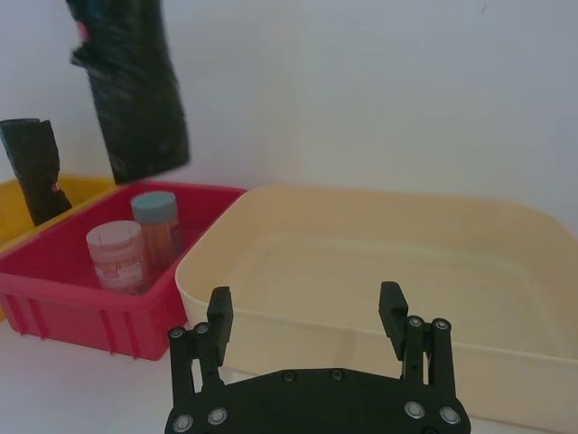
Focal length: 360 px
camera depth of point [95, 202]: 0.428 m
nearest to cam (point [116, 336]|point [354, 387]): Point [354, 387]
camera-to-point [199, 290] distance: 0.320 m
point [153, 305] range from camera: 0.273 m
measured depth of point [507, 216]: 0.414 m
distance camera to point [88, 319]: 0.287 m
